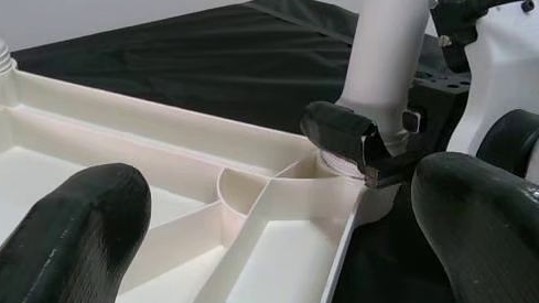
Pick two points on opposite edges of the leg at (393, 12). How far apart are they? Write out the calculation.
True span ≈ 3.5 cm
Endpoints: (362, 6), (426, 20)
Span in the image = √((426 - 362)² + (20 - 6)²) = 66 px
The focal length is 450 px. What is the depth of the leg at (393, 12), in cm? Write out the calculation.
Depth = focal length × true span / span in the image = 450 × 3.5 / 66 = 23.9 cm
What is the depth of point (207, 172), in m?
0.303
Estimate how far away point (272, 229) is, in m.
0.263
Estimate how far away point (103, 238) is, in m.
0.076
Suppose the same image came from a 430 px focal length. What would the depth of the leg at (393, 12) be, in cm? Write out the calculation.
Depth = focal length × true span / span in the image = 430 × 3.5 / 66 = 22.8 cm
